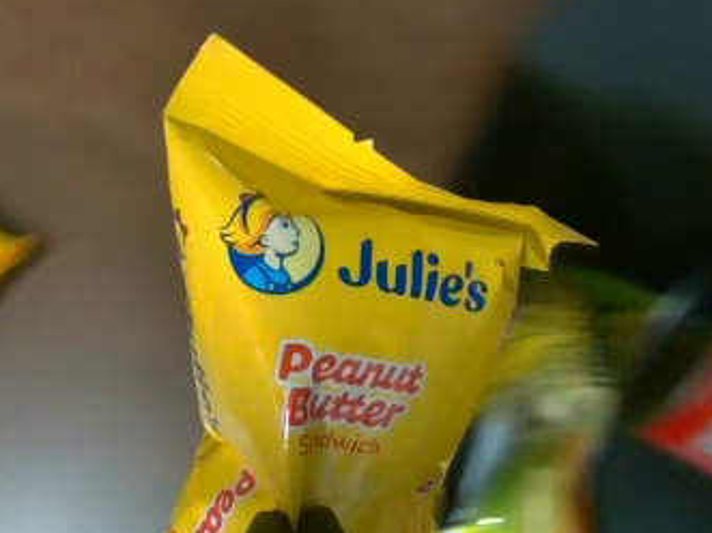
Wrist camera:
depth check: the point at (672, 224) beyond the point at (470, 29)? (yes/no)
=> No
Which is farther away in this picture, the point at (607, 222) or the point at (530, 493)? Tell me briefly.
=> Farther: the point at (607, 222)
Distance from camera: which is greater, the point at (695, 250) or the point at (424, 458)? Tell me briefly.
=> That's the point at (695, 250).
